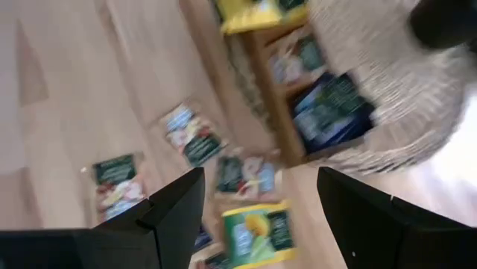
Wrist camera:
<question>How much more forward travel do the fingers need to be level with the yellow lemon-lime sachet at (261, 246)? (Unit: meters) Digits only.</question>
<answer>0.113</answer>
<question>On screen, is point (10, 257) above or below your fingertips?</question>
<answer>below</answer>
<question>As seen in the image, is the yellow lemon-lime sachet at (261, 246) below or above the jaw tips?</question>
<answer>below</answer>
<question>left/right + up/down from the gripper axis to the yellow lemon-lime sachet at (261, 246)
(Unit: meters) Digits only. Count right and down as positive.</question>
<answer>[0.009, 0.156]</answer>
